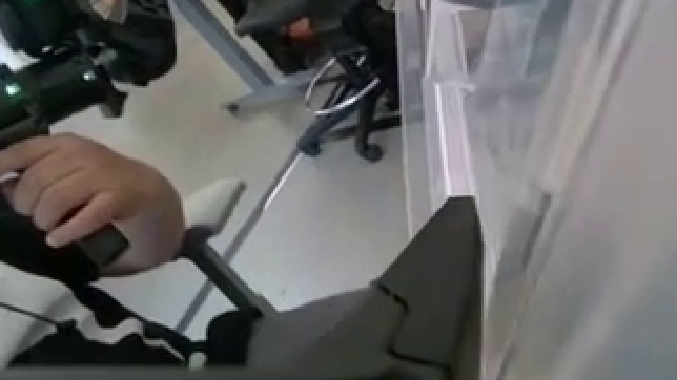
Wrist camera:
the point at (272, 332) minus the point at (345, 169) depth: -1.759 meters.
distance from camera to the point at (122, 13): 0.627 meters.
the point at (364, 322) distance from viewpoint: 0.067 meters.
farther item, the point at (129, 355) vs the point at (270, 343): The point at (129, 355).
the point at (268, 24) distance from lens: 2.501 meters.
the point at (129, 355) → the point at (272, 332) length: 0.263 meters.
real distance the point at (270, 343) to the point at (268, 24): 1.919 meters.
